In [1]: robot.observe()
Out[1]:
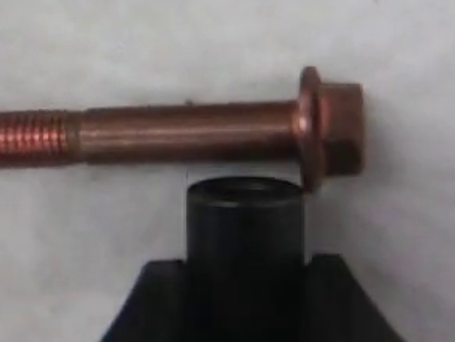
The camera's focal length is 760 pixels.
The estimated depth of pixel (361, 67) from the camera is 14.4 cm.
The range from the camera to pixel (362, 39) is 14.3 cm.
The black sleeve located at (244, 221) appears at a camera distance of 10.7 cm.
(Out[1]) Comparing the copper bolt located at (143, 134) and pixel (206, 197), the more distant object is the copper bolt located at (143, 134).
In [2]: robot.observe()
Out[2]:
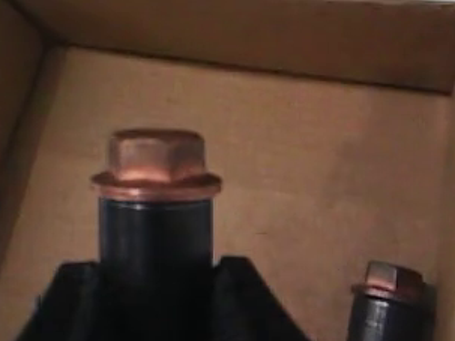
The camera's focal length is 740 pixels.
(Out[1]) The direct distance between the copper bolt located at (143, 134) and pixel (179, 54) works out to 1.9 cm.
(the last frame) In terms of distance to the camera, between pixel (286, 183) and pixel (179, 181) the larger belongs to pixel (286, 183).
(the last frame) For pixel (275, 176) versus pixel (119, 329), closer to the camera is pixel (119, 329).
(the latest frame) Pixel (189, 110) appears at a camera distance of 27.0 cm.
